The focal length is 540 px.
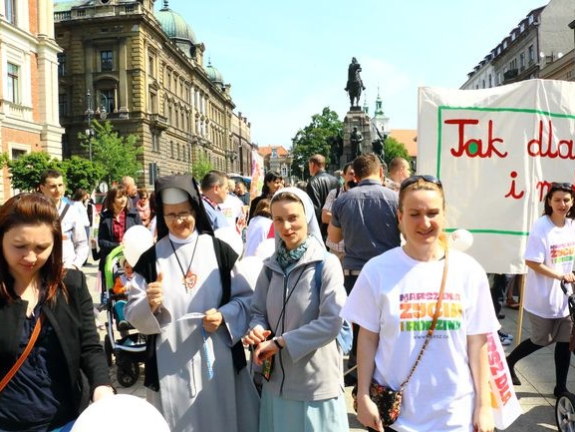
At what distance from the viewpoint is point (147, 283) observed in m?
2.80

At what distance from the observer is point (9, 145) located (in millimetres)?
30157

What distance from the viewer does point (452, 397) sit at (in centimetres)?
217

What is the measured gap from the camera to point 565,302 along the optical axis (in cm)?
425

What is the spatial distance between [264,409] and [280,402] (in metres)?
0.15

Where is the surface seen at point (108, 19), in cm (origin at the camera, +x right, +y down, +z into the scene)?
(-1760, -1926, 5280)

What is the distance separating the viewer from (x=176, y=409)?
8.96 feet

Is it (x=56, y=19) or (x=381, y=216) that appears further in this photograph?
(x=56, y=19)

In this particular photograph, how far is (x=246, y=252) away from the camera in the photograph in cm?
497

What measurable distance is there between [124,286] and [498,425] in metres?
3.92

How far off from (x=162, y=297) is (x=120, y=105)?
180 feet

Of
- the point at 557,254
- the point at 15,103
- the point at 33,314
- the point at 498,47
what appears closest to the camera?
the point at 33,314

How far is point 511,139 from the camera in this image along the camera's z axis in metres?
5.09

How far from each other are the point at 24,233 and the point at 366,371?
1.51m

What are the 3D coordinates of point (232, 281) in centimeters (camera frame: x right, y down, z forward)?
(-30, 36, 292)

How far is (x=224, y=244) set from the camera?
9.73ft

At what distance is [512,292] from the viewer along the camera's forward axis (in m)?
8.66

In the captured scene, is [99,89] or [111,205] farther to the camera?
[99,89]

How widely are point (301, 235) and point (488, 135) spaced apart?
3077 mm

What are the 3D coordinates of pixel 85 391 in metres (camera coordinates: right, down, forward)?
(-0.86, 0.75, 2.29)

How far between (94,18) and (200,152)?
27.1 m

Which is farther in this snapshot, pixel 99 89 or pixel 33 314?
pixel 99 89

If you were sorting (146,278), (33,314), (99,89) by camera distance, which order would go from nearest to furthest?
(33,314) < (146,278) < (99,89)
